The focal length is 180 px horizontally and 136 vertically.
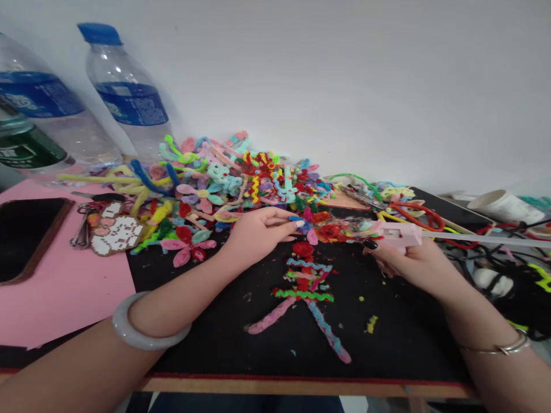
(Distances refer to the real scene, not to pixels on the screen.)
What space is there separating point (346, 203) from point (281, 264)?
0.213 meters

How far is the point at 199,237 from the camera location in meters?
0.249

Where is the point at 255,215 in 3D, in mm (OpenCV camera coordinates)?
(-25, 16, 229)

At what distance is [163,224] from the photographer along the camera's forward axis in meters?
0.246

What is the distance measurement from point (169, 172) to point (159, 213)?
78 mm

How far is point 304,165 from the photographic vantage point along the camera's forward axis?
1.165 feet

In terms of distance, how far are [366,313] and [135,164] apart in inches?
14.66

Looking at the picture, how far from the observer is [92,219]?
242 millimetres

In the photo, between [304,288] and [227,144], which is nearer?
[304,288]

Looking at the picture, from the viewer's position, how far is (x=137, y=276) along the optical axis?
0.715 ft

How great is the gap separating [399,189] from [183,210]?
406 mm

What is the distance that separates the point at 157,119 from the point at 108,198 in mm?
183

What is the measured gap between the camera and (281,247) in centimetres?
27.4

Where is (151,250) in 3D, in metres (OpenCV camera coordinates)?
(-0.167, 0.079, 0.242)

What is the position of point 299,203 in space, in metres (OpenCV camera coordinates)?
(0.040, -0.007, 0.299)

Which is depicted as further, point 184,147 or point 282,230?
point 184,147

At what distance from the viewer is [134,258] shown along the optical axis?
232mm

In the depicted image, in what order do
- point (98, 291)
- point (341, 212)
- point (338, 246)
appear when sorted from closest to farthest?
point (98, 291) → point (338, 246) → point (341, 212)

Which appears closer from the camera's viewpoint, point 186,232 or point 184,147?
point 186,232

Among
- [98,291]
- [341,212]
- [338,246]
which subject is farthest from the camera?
[341,212]

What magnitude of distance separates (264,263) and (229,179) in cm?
17.1

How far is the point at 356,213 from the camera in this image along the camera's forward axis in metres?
0.356

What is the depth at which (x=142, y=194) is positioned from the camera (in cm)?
25.0
